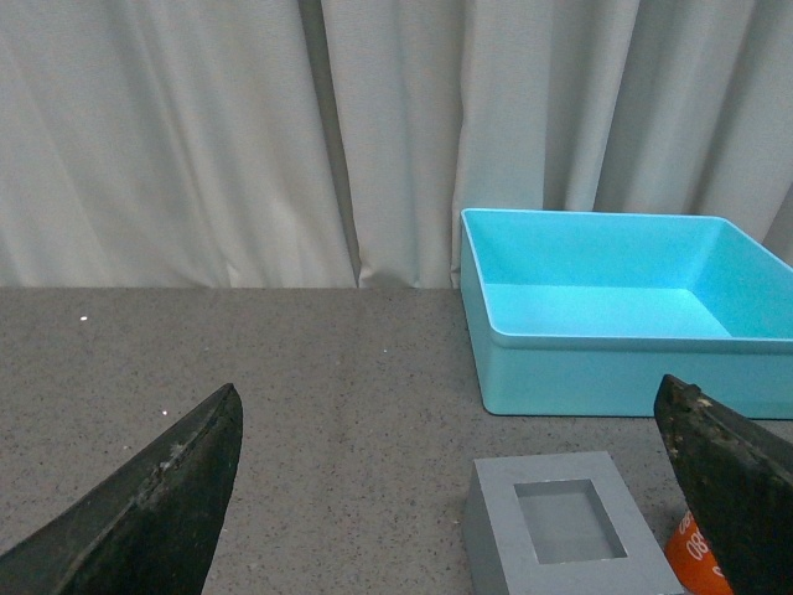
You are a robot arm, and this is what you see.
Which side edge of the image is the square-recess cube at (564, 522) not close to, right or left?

left

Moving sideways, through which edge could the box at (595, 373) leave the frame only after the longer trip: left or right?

left

